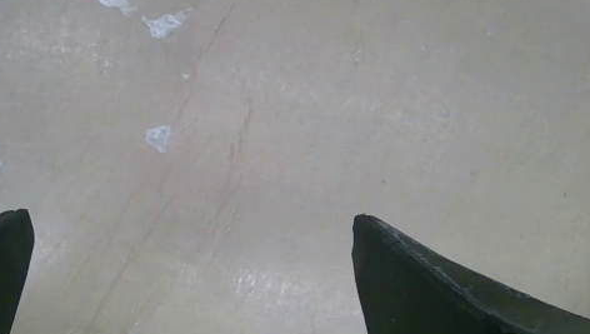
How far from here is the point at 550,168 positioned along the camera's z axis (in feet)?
1.28

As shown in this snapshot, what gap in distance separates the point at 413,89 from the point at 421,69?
1.4 cm

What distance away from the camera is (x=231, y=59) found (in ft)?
1.09

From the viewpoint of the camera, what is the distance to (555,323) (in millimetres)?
86

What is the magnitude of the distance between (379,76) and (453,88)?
5.1 centimetres

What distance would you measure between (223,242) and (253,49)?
12.5 cm

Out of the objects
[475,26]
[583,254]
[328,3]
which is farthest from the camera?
[583,254]

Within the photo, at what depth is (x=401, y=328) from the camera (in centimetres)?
11.6

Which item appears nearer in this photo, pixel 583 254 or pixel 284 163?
pixel 284 163

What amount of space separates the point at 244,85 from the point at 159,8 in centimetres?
7.1

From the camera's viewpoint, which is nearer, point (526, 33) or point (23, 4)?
point (23, 4)

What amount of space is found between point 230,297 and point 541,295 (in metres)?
0.22

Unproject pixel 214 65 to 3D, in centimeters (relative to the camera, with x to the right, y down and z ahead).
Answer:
(-5.1, -6.4, 33.1)

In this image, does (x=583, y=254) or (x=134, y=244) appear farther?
(x=583, y=254)

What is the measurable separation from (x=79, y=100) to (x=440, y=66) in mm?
233

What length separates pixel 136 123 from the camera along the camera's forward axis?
32.6 cm

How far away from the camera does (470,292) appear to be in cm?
9.7

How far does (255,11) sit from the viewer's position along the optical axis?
332mm

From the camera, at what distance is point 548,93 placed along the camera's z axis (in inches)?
15.03

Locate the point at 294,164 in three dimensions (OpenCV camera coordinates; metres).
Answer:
(-0.002, -0.002, 0.351)

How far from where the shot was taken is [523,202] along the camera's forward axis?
38.8 cm

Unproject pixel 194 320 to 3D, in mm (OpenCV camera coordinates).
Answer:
(-67, 101, 352)

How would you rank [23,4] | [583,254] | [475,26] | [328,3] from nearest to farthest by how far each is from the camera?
[23,4] → [328,3] → [475,26] → [583,254]
